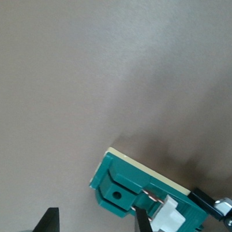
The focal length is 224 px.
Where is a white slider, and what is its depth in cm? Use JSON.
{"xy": [169, 216], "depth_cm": 20.8}
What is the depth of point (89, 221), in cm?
27.9
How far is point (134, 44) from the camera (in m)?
0.21
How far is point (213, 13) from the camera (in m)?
0.19
